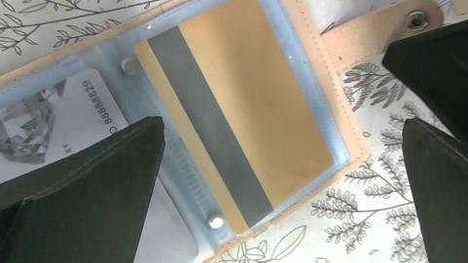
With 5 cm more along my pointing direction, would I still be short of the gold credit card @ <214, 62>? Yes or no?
no
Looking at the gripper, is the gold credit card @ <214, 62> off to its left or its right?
left
